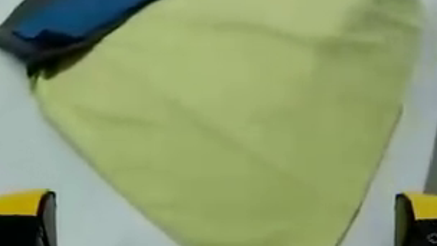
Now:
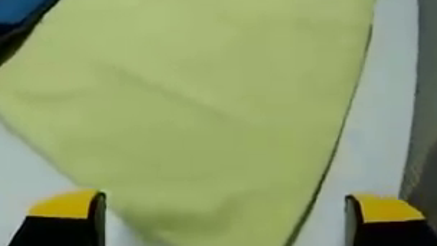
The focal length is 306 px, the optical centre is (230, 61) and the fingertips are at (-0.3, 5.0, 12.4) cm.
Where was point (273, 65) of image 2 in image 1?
[316, 127]
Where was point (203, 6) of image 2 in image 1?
[261, 62]
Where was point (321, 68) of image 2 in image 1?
[355, 136]
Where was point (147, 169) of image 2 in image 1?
[199, 200]
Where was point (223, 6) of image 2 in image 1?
[278, 66]
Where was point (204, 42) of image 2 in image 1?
[259, 96]
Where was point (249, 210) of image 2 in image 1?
out of view
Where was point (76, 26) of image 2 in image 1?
[138, 54]
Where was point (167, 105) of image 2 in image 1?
[221, 148]
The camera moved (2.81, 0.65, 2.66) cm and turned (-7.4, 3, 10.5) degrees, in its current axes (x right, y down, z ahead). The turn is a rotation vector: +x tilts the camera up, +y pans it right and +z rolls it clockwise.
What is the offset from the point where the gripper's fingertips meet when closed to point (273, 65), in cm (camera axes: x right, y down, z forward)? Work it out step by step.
Match in image 1: (316, 127)
Lens distortion: too large to triangulate
Depth ≈ 17.7 cm
Right of the camera = (x - centre x) * depth / focal length = (273 - 230) * 17.7 / 306 = 2.5 cm
Down from the camera = (y - centre y) * depth / focal length = (65 - 61) * 17.7 / 306 = 0.2 cm
From the fingertips = (right, down, depth) - fingertips = (2.5, 0.2, 17.7) - (-0.3, 5.0, 12.4) = (2.8, -4.8, 5.3) cm
Between the fingers? no
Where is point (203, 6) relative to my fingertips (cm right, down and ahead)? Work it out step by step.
Match in image 1: (261, 62)
Lens distortion: small
With the camera's turn undone = (261, 62) rotated by (7.4, -3, -10.5) degrees = (241, 18)
Parallax in x = 241 - 203 = 38 px
Pixels from centre = 241 - 230 = 11 px
Depth = (focal length * move right - pixels from centre * move ahead) / parallax = (306 * 2.81 - 11 * 2.66) / 38 = (859.86 - 29.26) / 38 = 830.6 / 38 = 21.9 cm
Right of the camera = (x - centre x) * depth / focal length = (203 - 230) * 21.9 / 306 = -1.9 cm
Down from the camera = (y - centre y) * depth / focal length = (6 - 61) * 21.9 / 306 = -3.9 cm
From the fingertips = (right, down, depth) - fingertips = (-1.9, -3.9, 21.9) - (-0.3, 5.0, 12.4) = (-1.6, -8.9, 9.5) cm
Between the fingers? no
